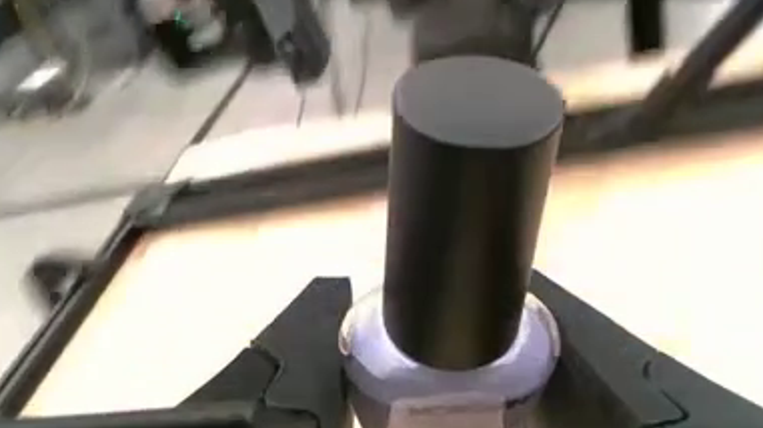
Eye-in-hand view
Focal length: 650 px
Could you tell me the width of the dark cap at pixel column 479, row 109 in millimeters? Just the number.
16
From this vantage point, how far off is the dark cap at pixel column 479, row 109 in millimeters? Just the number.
65
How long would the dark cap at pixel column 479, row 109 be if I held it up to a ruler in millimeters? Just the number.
35
